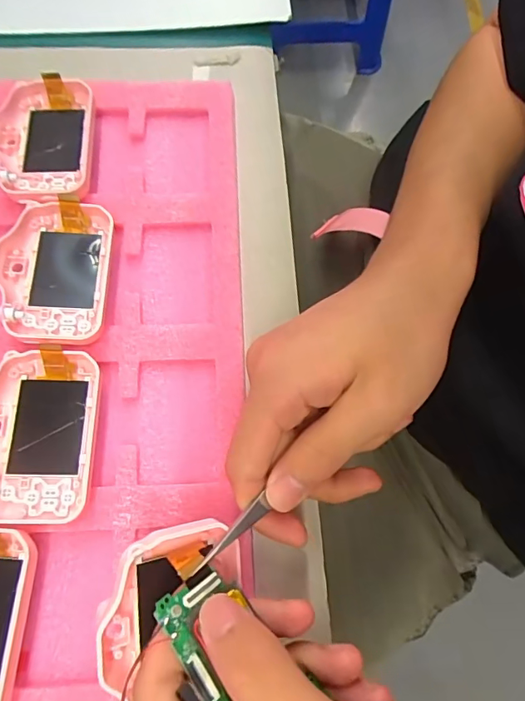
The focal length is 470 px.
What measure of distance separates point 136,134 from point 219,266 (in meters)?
0.111

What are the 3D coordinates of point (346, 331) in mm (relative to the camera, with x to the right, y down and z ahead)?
(35, -8, 201)

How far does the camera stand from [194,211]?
28.5 cm

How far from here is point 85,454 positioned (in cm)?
23.6

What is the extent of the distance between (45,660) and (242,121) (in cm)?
33.1

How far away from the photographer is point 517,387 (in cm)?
27.8

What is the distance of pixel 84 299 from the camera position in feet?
0.850

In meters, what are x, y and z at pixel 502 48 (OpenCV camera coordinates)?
(0.150, -0.189, 0.298)

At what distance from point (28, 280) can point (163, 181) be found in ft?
0.339

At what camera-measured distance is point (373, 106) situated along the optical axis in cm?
137.2

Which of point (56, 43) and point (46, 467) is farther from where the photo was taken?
point (56, 43)

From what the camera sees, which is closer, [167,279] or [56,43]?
[167,279]

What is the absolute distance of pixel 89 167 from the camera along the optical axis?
285 millimetres

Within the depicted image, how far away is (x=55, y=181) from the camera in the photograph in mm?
278

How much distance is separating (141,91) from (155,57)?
2.21 inches

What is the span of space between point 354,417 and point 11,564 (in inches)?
6.83

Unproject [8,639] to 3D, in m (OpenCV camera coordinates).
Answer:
(-0.114, 0.129, 0.208)

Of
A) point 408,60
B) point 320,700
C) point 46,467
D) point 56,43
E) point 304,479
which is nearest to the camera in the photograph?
point 320,700

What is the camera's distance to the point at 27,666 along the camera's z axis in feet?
0.713

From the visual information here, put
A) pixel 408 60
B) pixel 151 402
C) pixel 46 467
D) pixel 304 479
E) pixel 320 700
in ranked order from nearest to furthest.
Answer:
pixel 320 700
pixel 304 479
pixel 46 467
pixel 151 402
pixel 408 60

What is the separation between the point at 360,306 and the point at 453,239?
0.066 meters

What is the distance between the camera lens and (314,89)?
1.248 meters

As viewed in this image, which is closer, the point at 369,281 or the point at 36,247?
the point at 369,281
